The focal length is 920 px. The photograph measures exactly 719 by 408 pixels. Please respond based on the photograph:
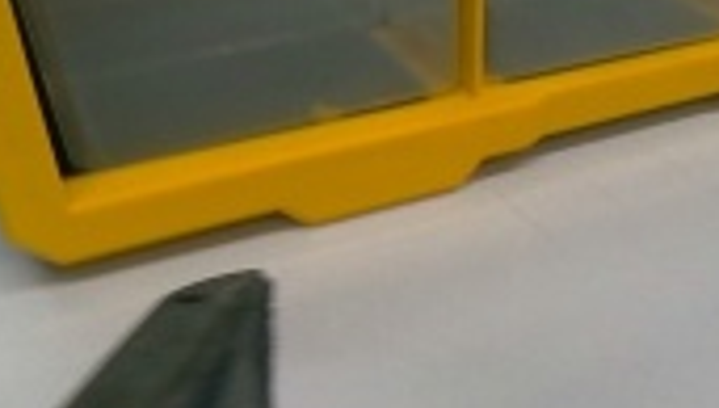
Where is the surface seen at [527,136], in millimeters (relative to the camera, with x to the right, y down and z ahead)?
(53, -21, 285)

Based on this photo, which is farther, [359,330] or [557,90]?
[557,90]

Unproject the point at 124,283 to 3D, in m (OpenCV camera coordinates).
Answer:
(-0.061, 0.022, 0.248)

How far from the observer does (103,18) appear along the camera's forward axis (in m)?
0.231

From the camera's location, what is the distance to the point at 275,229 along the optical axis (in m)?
0.267

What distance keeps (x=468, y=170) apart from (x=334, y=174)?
0.146ft

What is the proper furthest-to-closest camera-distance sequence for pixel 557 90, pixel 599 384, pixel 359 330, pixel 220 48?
pixel 557 90 → pixel 220 48 → pixel 359 330 → pixel 599 384

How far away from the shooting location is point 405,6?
0.862 ft

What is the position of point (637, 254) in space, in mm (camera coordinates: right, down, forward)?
(77, 14, 247)

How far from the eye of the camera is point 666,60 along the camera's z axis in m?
0.302

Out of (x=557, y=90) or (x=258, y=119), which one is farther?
(x=557, y=90)

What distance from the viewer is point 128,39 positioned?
23.6 cm

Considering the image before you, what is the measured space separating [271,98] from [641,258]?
11.1 centimetres

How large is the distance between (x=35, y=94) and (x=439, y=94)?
0.113 metres

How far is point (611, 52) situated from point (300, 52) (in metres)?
0.108

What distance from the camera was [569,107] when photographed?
0.949ft

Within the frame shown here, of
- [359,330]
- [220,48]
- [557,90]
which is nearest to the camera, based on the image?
[359,330]

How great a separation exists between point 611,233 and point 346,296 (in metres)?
0.080

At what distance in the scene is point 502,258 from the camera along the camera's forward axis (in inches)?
9.80

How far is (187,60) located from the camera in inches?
9.67

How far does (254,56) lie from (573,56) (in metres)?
0.105

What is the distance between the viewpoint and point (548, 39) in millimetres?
288

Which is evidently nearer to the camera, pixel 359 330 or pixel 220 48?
pixel 359 330
